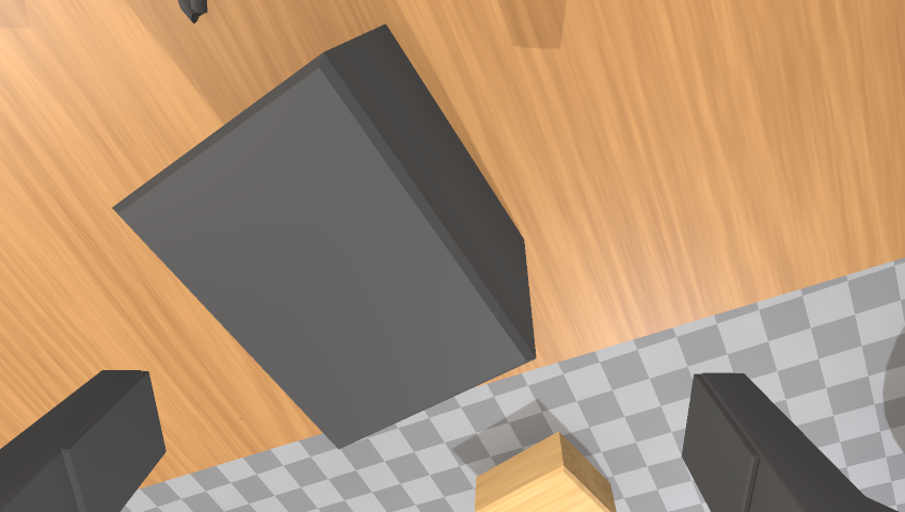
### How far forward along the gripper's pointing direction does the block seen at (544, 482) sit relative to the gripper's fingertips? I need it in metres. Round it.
0.06 metres

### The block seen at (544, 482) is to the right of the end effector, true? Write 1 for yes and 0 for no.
1

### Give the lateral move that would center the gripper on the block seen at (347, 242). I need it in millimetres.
12 millimetres left

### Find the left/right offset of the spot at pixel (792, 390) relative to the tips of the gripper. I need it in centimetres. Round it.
11 centimetres right

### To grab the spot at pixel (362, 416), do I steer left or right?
left

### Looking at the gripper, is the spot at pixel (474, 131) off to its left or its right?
right

